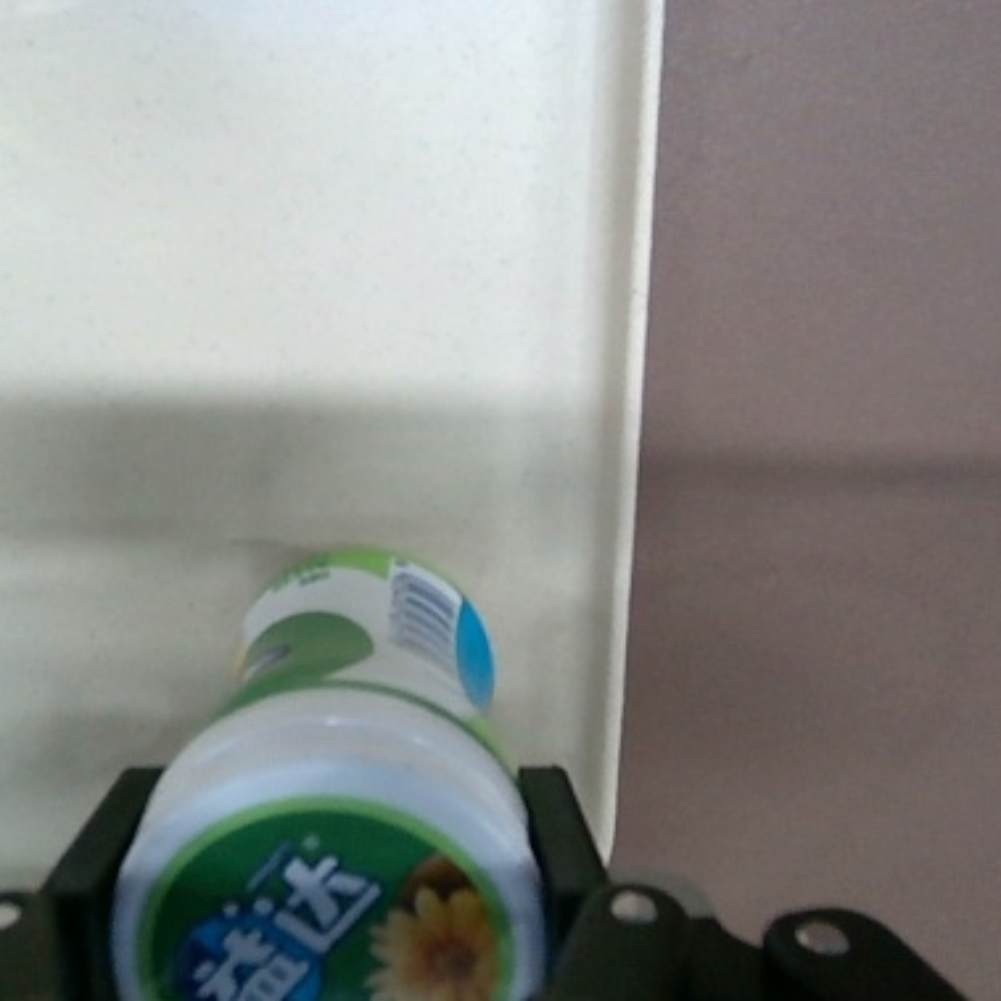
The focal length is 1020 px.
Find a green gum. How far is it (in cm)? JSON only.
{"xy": [334, 880], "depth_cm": 12.3}
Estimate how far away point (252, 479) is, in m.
0.21
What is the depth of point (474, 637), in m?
0.19
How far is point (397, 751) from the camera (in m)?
0.13
